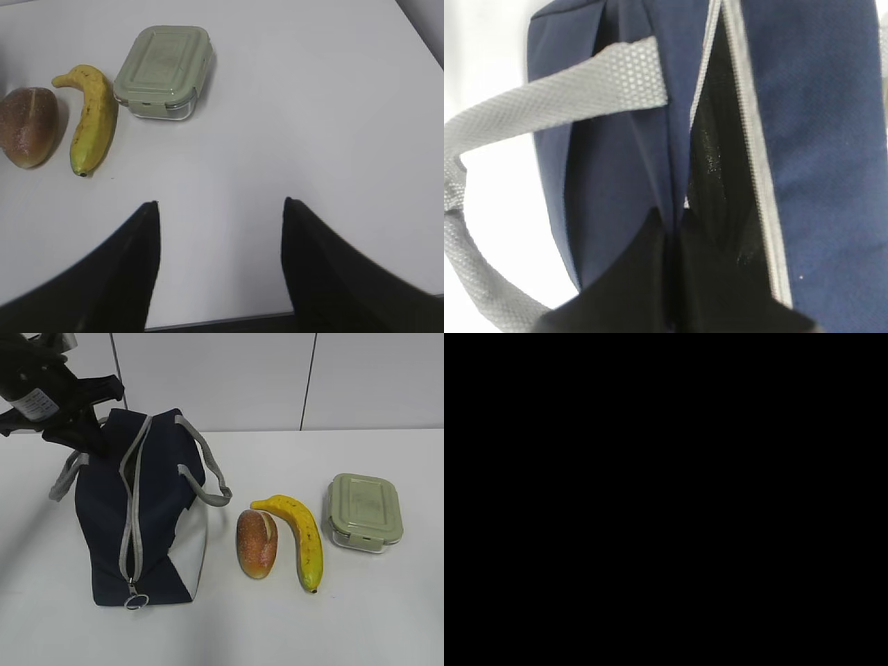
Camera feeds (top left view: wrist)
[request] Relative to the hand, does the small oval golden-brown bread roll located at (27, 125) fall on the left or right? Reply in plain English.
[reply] Pretty sure it's left.
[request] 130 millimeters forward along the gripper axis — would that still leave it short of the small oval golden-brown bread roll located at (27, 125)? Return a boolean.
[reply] true
